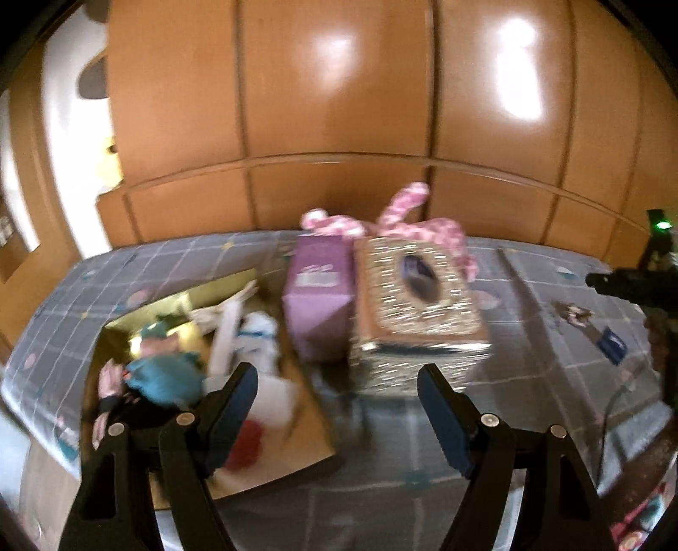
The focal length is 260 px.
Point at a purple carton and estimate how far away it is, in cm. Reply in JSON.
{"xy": [318, 291], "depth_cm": 23.2}
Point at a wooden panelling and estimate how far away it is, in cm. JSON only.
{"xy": [339, 106], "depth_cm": 39.3}
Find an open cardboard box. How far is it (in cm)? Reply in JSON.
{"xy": [270, 428], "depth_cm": 21.4}
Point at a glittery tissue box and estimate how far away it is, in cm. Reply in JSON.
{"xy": [415, 305], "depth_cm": 21.0}
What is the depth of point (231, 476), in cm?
16.8
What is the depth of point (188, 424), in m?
0.06
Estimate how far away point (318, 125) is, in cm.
42.0
